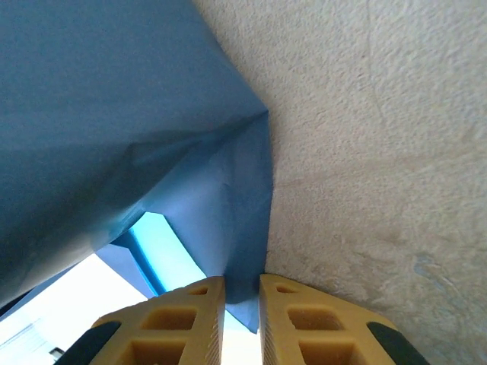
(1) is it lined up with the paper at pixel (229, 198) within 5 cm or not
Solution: Yes
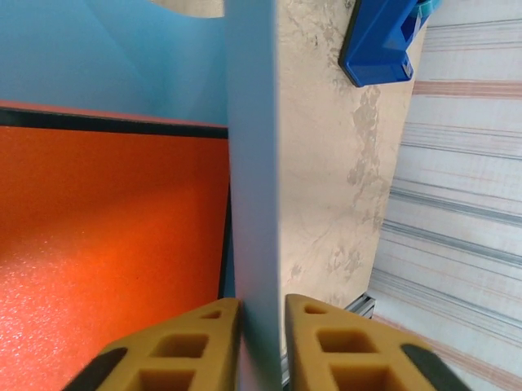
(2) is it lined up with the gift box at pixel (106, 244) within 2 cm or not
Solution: No
